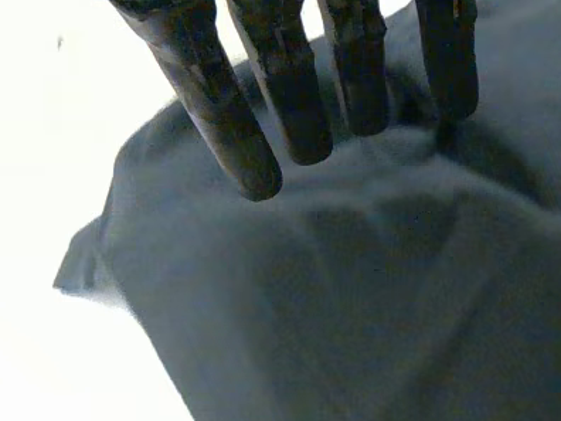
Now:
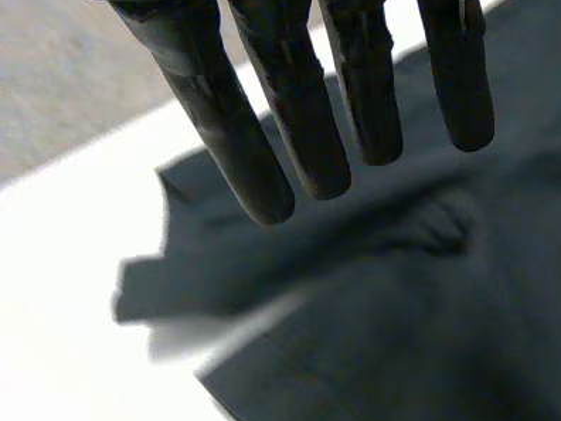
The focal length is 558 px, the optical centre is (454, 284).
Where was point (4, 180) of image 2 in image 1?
out of view
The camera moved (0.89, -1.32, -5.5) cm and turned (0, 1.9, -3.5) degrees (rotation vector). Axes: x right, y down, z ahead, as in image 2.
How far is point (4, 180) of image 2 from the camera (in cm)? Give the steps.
Match in image 1: out of view, so can't triangulate
Estimated depth ≈ 64.9 cm
